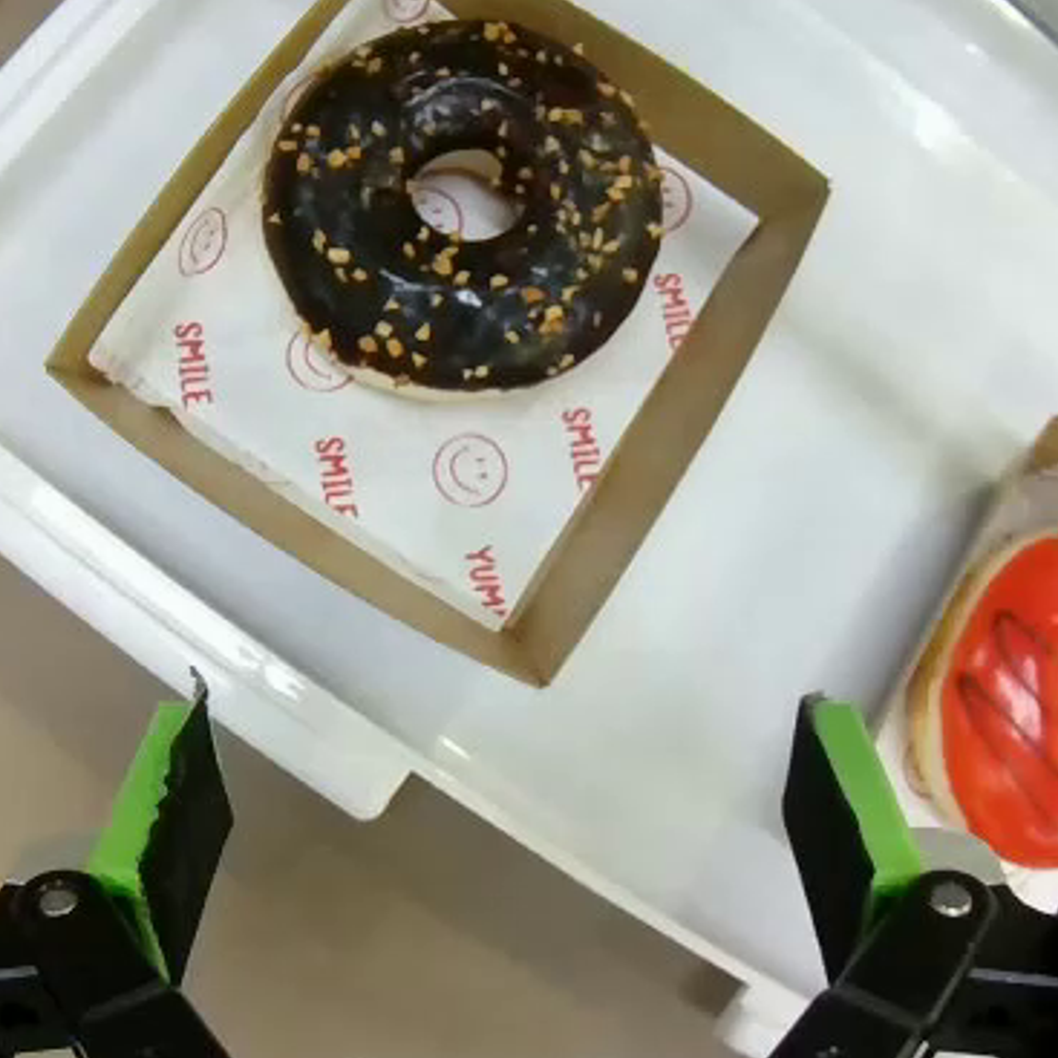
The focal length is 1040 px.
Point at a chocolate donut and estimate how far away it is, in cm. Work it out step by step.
Pixel: (419, 309)
Endpoints: (266, 206), (661, 206)
Apparent size = 661 - 266 = 395 px
Real size ≈ 9.0 cm
Depth = focal length · real size / apparent size = 1040 · 9.0 / 395 = 23.7 cm
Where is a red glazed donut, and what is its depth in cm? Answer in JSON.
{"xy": [1053, 699], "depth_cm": 22.5}
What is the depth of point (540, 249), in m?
0.223
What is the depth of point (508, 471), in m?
0.251
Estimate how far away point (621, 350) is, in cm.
26.1
